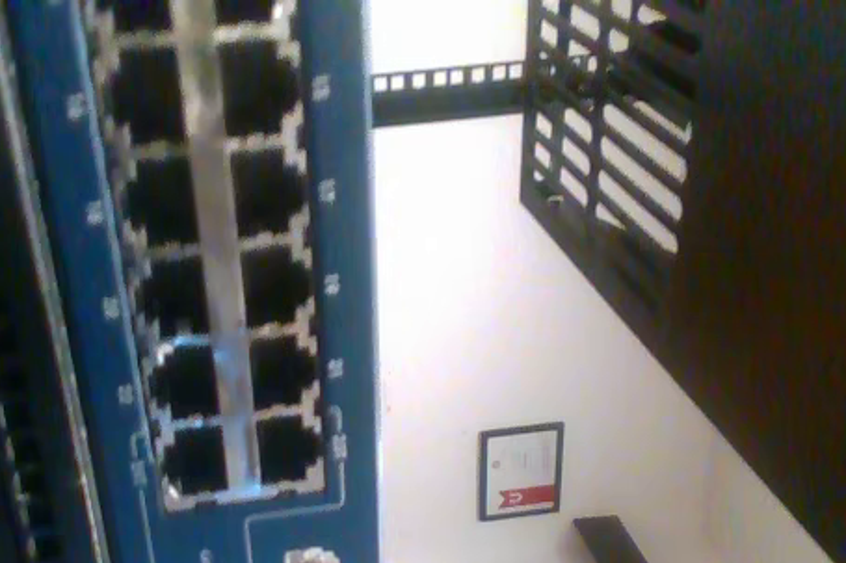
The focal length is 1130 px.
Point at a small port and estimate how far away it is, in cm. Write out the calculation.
Position in the image: (281, 366)
Endpoints: (251, 375), (317, 368)
Size in the image = √((317 - 251)² + (375 - 368)²) = 66 px
Real size ≈ 1.0 cm
Depth = focal length × real size / size in the image = 1130 × 1.0 / 66 = 17.1 cm
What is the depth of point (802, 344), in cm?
34.4
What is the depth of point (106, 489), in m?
0.18
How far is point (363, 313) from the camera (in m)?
0.17
